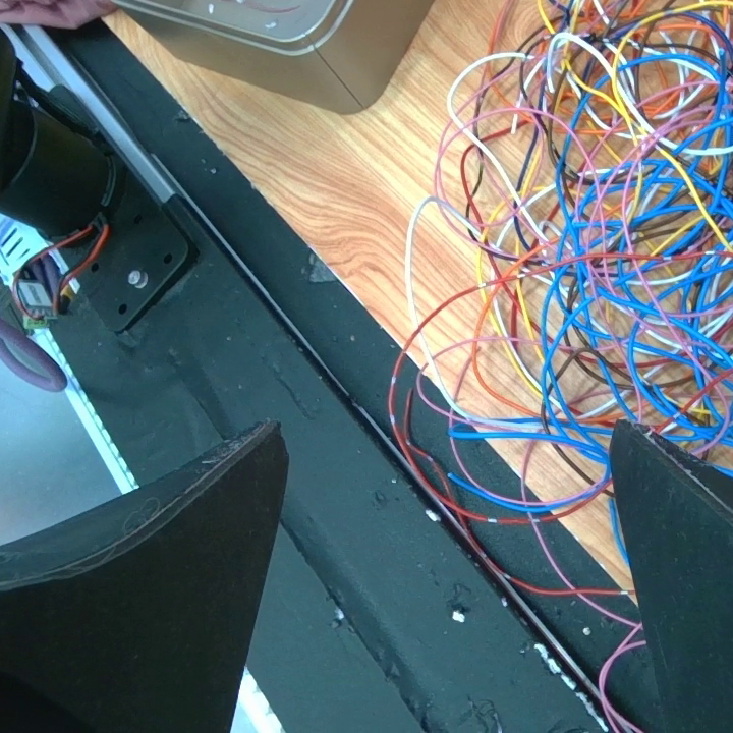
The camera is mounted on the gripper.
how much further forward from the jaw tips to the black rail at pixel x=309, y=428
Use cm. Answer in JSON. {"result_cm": 10.2}
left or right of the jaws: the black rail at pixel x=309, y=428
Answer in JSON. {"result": "left"}
